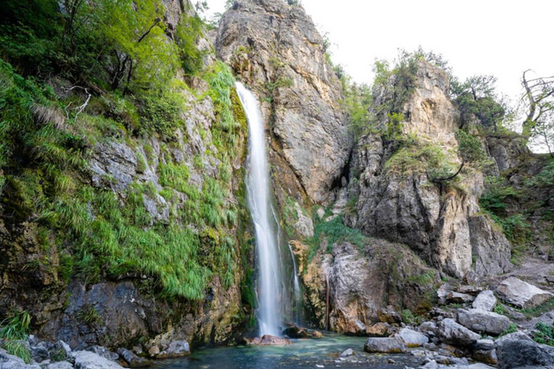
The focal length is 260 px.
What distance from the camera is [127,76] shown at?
9.37 metres

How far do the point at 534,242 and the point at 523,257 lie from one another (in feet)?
4.32

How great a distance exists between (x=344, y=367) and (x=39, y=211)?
24.1 feet

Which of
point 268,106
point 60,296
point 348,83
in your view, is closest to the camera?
point 60,296

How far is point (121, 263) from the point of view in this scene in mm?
5952

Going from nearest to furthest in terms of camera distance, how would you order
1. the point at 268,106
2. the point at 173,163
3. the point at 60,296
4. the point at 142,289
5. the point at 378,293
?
1. the point at 60,296
2. the point at 142,289
3. the point at 173,163
4. the point at 378,293
5. the point at 268,106

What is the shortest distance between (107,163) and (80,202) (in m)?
1.40

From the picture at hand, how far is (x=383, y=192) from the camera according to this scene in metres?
14.8

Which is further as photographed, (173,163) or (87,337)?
(173,163)

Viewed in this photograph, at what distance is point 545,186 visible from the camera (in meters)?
14.6

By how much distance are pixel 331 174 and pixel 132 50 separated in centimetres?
1432

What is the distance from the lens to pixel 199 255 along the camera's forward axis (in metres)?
8.21

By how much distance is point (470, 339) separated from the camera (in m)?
7.13

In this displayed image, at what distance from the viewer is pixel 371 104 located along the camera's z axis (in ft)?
73.5

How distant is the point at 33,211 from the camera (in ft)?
16.1

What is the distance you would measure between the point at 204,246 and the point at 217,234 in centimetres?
75

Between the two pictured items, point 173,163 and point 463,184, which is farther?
point 463,184

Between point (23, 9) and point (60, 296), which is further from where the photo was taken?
point (23, 9)

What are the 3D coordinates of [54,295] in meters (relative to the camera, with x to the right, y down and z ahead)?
(-4.04, 2.04, 4.86)

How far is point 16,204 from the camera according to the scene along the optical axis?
4686 millimetres

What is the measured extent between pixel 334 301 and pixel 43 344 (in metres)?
10.5

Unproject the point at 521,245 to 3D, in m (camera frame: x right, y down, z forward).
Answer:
(13.65, 3.41, 13.46)

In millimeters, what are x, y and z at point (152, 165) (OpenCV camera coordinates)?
(-3925, -601, 8447)
